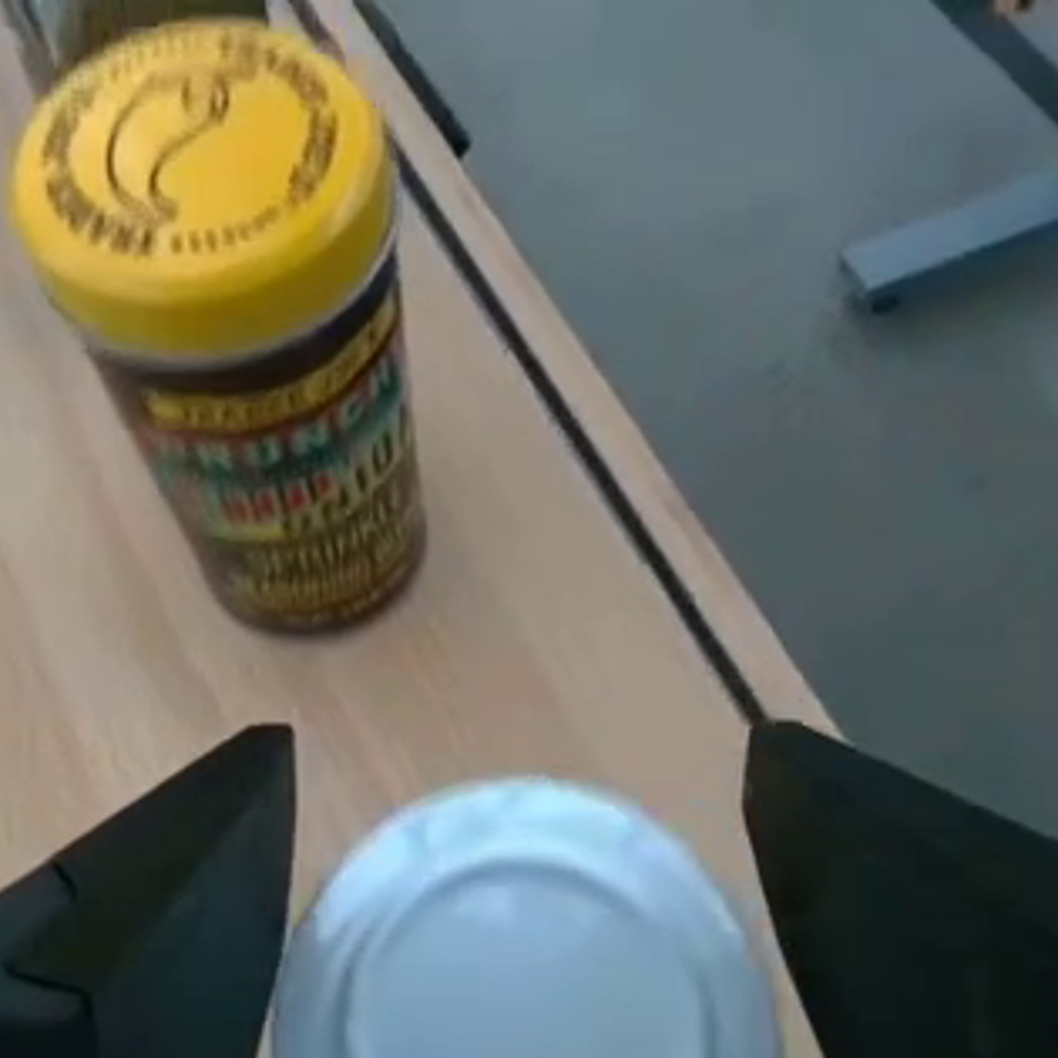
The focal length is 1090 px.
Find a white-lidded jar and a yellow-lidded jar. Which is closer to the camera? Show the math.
White-lidded jar: pixel (508, 989), depth ≈ 7.9 cm
Yellow-lidded jar: pixel (233, 320), depth ≈ 13.3 cm
Compare the depths: 7.9 < 13.3
Closer: white-lidded jar
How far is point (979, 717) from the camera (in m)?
1.070
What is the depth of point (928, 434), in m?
1.197
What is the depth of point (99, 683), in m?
0.222
